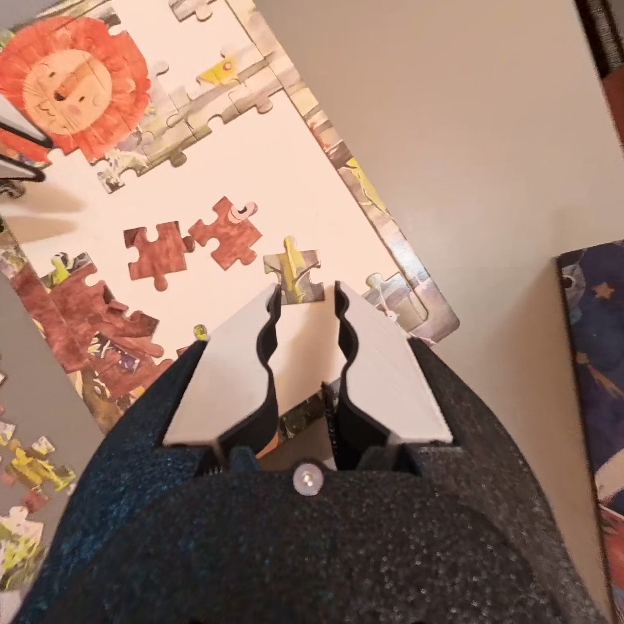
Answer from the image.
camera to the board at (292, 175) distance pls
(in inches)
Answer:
About 6.4in.
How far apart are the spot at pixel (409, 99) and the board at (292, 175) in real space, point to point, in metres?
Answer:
About 0.088m.
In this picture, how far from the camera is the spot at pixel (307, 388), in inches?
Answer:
About 6.2in.
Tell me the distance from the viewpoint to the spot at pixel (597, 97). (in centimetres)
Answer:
About 16.5cm.
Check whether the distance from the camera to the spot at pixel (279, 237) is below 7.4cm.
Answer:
No.
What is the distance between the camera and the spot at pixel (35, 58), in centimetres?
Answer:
About 16.1cm.
